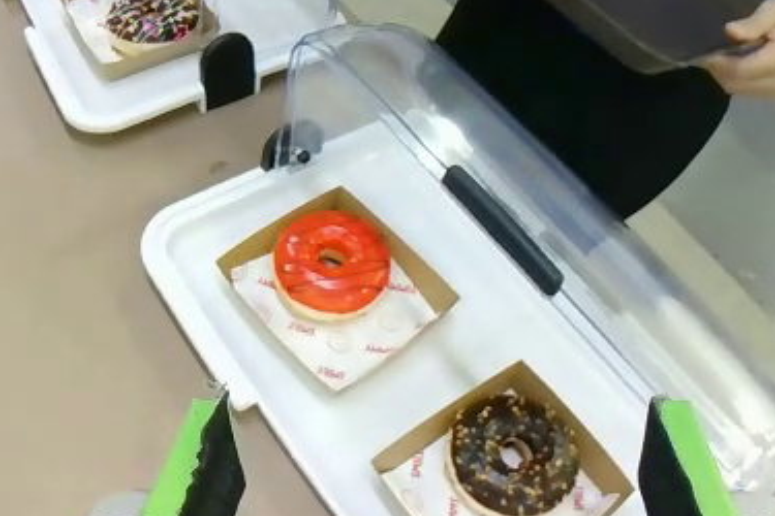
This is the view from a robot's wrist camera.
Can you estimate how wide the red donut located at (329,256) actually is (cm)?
It's about 8.6 cm across.
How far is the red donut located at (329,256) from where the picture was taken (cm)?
57.0 cm.
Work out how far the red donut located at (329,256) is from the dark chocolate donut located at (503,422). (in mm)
Around 181 mm.
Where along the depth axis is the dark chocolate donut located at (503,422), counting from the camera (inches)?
Estimated at 20.0 in.
